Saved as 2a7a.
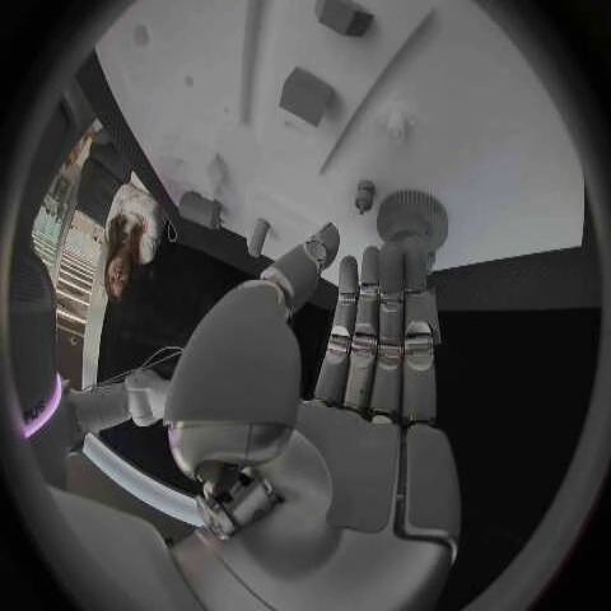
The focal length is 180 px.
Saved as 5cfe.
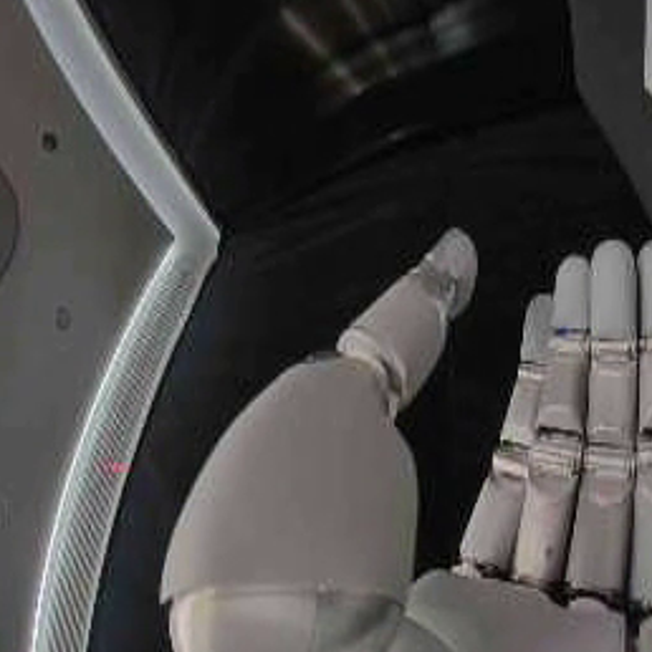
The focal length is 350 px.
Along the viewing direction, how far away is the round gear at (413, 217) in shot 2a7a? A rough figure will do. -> 4 inches
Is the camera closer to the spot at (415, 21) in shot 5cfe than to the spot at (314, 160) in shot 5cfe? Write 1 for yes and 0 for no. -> 1
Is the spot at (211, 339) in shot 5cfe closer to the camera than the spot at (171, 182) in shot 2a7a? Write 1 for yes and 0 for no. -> 0
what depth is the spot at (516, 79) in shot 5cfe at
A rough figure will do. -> 38 inches
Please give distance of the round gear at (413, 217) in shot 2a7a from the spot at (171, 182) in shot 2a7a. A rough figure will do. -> 12 inches
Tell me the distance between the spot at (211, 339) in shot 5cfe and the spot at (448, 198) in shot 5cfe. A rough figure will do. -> 51 inches
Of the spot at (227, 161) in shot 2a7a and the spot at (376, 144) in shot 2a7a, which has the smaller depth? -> the spot at (376, 144) in shot 2a7a
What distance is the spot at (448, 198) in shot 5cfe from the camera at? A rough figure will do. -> 43 inches
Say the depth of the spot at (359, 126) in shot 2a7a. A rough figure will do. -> 3 inches
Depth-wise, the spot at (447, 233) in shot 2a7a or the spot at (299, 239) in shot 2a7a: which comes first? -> the spot at (447, 233) in shot 2a7a
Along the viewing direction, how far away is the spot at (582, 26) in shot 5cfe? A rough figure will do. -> 15 inches
